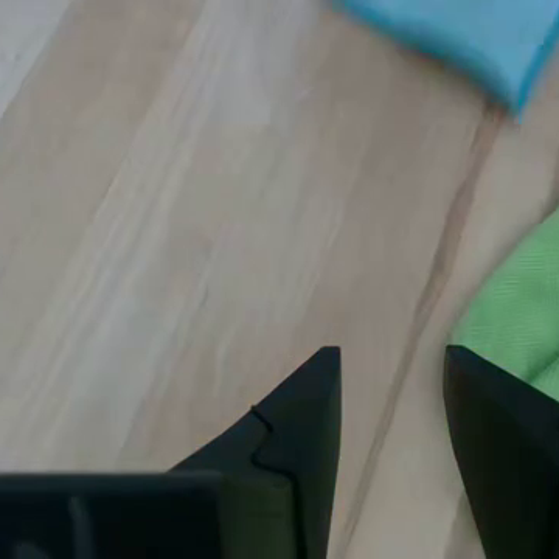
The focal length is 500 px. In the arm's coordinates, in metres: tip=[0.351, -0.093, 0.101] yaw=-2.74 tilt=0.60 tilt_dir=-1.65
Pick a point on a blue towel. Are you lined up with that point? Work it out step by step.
Blue towel: pixel (491, 36)
Going straight down, the gripper lands at: (299, 373)
Offset right in the image: about 0.098 m
Offset up in the image: about 0.171 m
Image right, in the arm's axes = (cos(yaw), sin(yaw)) = (cos(-2.74), sin(-2.74)) = (-0.920, -0.391)
Image up, in the arm's axes = (-sin(yaw), cos(yaw)) = (0.391, -0.920)
Move = offset right * image right + offset up * image up = 0.098 * (-0.920, -0.391) + 0.171 * (0.391, -0.920) = (-0.023, -0.196) m
Goal = tip + move = (0.351, -0.093) + (-0.023, -0.196) = (0.328, -0.289) m
Distance to move = sqrt((-0.023)^2 + (-0.196)^2) = 0.197 m
Lined up (within 0.02 m)? 0.197 >= 0.02, so no
